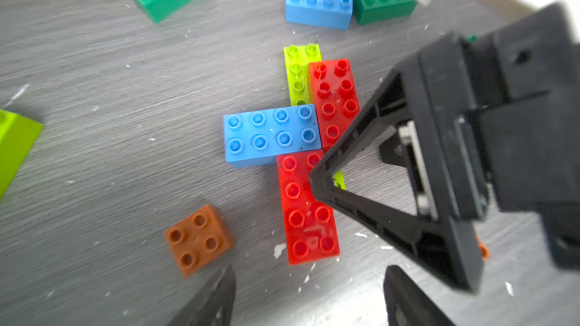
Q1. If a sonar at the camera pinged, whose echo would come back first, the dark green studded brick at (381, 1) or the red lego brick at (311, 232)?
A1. the red lego brick

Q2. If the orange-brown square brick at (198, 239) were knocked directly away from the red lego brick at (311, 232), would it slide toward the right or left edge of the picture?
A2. left

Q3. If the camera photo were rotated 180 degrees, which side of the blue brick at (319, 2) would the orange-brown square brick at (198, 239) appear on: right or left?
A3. right

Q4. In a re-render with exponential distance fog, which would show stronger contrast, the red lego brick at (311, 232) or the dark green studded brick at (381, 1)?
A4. the red lego brick

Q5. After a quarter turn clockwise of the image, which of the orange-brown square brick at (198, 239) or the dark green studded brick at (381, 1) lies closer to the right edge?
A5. the dark green studded brick

